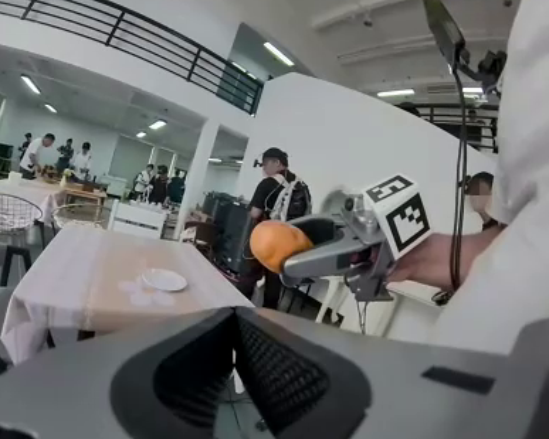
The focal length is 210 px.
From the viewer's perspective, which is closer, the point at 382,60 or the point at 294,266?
the point at 294,266

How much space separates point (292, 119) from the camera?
353.1 centimetres

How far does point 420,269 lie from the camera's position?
268 millimetres

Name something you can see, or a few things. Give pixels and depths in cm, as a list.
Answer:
- food (273, 242): 24.6 cm

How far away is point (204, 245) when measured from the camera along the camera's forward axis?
270.8 cm

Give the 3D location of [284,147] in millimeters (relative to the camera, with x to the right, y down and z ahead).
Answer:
(191, -1226, 3571)

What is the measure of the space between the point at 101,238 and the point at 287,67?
707.1 centimetres

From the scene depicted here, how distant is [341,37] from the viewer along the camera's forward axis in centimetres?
495.3

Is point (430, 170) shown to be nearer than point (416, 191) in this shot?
No

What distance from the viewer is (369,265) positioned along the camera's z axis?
0.26 meters

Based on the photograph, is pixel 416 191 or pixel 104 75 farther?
pixel 104 75

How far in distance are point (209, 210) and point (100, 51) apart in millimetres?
3087

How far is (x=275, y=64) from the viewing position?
5.52 meters

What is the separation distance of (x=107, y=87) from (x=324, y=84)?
150.88 inches

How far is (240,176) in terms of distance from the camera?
4218 mm

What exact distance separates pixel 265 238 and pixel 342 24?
698.6 centimetres

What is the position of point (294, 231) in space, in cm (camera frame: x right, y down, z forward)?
(2.4, 1.5, 26.2)

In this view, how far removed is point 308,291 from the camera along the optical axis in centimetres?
274.1
